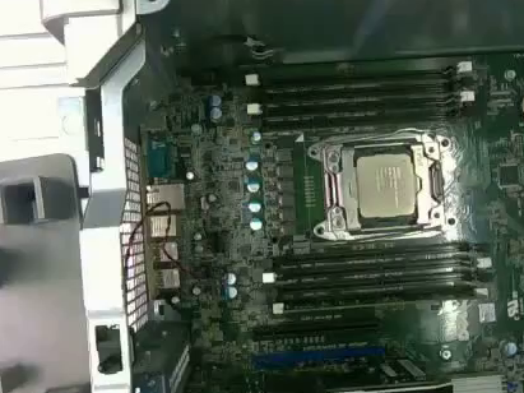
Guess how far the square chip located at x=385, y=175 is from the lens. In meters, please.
0.352 meters
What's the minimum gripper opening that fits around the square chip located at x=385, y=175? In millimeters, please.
41 millimeters
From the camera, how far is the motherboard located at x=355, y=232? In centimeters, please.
35.4 centimeters
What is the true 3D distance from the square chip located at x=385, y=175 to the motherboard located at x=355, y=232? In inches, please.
1.8 inches
